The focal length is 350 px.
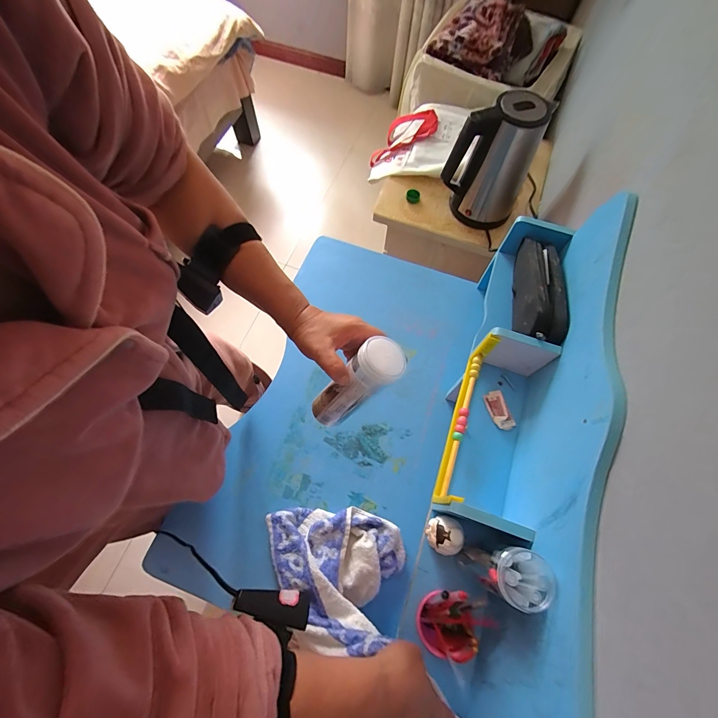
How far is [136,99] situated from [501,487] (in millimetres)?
580

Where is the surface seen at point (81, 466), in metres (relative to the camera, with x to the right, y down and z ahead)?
(-0.177, 0.068, 0.221)

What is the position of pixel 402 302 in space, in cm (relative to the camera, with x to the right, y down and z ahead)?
(10.3, -13.5, 82.8)

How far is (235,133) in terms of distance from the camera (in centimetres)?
215.0

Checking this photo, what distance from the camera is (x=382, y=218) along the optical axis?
987mm

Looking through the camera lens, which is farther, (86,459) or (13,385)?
(86,459)

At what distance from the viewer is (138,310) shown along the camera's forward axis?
0.792ft

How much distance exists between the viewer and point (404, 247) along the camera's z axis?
40.74 inches

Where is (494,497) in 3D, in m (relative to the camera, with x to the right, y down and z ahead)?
(0.192, 0.195, 0.490)

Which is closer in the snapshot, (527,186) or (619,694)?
(619,694)

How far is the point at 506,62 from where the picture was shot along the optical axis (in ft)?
4.21

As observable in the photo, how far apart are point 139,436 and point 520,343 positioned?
468 mm

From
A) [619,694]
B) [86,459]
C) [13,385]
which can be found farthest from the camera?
[619,694]

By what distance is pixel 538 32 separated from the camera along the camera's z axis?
4.378ft

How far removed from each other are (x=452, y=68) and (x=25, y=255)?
1489 mm

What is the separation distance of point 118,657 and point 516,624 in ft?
1.17

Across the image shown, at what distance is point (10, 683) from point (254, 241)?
37.2 centimetres

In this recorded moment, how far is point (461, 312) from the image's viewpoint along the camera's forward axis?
79.3 centimetres

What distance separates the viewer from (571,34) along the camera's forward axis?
135.6 centimetres

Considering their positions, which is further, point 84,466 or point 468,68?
point 468,68

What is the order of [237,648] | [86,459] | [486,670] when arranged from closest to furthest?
[86,459], [237,648], [486,670]

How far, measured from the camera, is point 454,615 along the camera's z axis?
0.43 metres

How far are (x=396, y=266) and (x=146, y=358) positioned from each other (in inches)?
26.72
